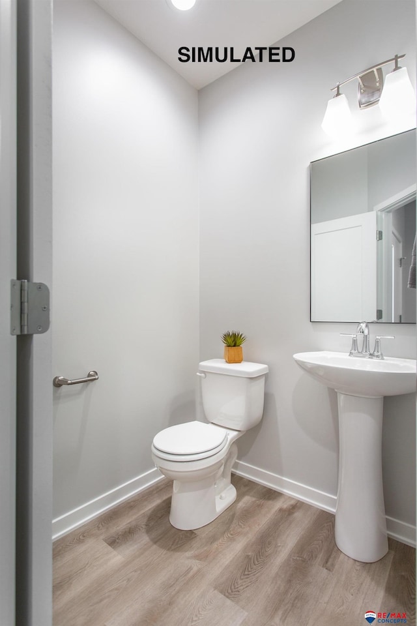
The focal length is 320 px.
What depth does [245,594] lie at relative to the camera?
127cm

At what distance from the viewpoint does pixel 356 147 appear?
1703 mm

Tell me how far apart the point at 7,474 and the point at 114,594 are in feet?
3.34

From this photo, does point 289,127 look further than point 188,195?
No

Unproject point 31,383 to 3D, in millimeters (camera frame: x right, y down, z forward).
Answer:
(-376, 150, 680)

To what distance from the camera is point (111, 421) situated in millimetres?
1843

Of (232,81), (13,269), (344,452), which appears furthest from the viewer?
(232,81)

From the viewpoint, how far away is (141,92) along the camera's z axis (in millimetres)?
2006

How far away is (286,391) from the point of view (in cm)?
199

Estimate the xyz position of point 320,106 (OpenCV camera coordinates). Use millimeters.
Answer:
(646, -1185, 1837)

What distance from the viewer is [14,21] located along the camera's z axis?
662 millimetres

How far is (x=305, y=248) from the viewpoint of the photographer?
6.28 ft

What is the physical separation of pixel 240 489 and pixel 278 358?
86 cm

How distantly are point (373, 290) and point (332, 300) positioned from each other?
0.21m

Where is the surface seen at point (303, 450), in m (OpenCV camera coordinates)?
(0.57, 0.82, 1.91)

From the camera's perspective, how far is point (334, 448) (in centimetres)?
178

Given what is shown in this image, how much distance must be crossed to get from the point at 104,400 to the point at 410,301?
5.47 ft

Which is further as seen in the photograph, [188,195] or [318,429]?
[188,195]

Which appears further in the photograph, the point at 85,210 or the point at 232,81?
the point at 232,81

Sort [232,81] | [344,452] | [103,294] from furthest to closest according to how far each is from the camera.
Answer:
[232,81] > [103,294] > [344,452]

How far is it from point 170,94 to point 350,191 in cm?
142

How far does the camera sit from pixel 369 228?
5.49 ft

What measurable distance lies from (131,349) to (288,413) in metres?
1.05
